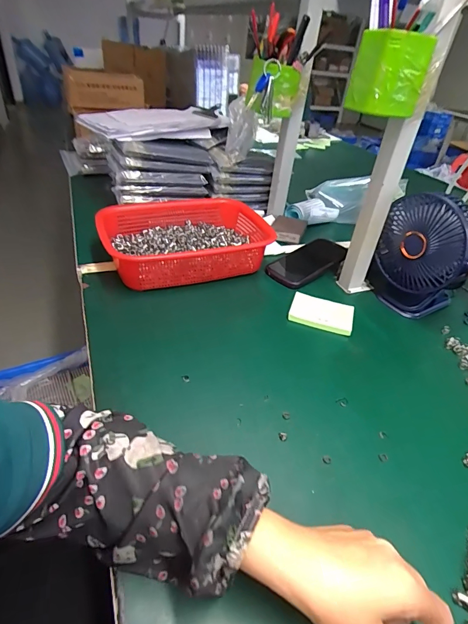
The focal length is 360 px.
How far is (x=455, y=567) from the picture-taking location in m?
0.306

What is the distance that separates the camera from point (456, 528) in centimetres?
33.4

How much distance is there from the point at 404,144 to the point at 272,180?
36.8cm

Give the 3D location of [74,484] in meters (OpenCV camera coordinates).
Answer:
(-0.113, 0.121, 0.254)

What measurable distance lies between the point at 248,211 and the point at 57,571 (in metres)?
0.639

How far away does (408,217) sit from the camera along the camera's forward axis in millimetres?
567

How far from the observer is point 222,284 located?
0.636 meters

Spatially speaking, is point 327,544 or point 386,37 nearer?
point 327,544

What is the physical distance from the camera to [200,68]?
5.566ft

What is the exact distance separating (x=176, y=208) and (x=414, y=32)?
462 mm

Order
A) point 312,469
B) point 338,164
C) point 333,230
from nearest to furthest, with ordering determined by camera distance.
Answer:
point 312,469 → point 333,230 → point 338,164

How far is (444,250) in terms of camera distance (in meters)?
0.550

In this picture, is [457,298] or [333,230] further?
[333,230]

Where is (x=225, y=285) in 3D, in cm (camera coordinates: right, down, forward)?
(-1.5, -4.7, 63.8)

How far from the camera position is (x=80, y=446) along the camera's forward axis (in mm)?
256

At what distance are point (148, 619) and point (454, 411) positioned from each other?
1.301 ft

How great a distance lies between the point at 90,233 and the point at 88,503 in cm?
113.4

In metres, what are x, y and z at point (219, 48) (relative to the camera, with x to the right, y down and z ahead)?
(-0.067, -1.224, 1.675)

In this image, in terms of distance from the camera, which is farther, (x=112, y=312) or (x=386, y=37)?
(x=112, y=312)

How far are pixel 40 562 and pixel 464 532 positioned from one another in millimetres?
432

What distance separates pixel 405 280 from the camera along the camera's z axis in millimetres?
588

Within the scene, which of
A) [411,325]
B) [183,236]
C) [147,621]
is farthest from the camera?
[183,236]

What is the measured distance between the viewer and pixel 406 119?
0.472 m
